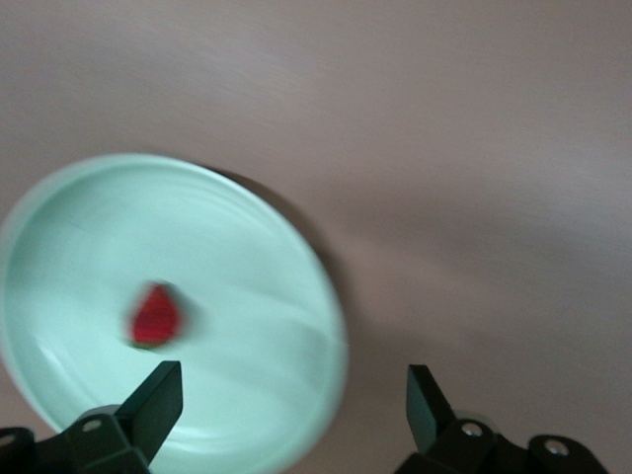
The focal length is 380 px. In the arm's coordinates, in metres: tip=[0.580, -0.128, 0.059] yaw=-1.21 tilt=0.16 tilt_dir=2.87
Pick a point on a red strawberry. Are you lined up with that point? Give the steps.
Red strawberry: pixel (156, 321)
Spot straight below the gripper: (308, 337)
Error right in the picture ≈ -0.088 m
Error up in the picture ≈ 0.004 m
Picture right, in the arm's axes = (cos(yaw), sin(yaw)) = (cos(-1.21), sin(-1.21)) = (0.353, -0.936)
Picture up, in the arm's axes = (-sin(yaw), cos(yaw)) = (0.936, 0.353)
Move = error right * picture right + error up * picture up = -0.088 * (0.353, -0.936) + 0.004 * (0.936, 0.353) = (-0.027, 0.084) m
New position = tip + move = (0.580, -0.128) + (-0.027, 0.084) = (0.553, -0.044) m
Distance to move = sqrt((-0.027)^2 + 0.084^2) = 0.088 m
Lined up (within 0.02 m)? 0.088 >= 0.02, so no
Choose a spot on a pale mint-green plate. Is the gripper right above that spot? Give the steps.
Pale mint-green plate: pixel (117, 222)
Spot straight below the gripper: (308, 337)
Error right in the picture ≈ -0.106 m
Error up in the picture ≈ 0.062 m
Picture right, in the arm's axes = (cos(yaw), sin(yaw)) = (cos(-1.21), sin(-1.21)) = (0.353, -0.936)
Picture up, in the arm's axes = (-sin(yaw), cos(yaw)) = (0.936, 0.353)
Move = error right * picture right + error up * picture up = -0.106 * (0.353, -0.936) + 0.062 * (0.936, 0.353) = (0.021, 0.121) m
New position = tip + move = (0.580, -0.128) + (0.021, 0.121) = (0.601, -0.007) m
Distance to move = sqrt(0.021^2 + 0.121^2) = 0.123 m
Lined up (within 0.02 m)? 0.123 >= 0.02, so no
